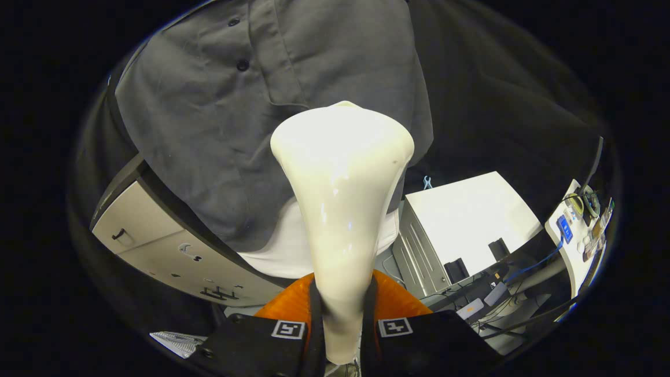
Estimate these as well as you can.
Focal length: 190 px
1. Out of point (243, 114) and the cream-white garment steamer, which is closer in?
cream-white garment steamer
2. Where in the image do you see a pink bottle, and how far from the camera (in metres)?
Not in the image
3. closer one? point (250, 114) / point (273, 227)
point (250, 114)
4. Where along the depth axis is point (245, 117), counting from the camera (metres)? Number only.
0.198
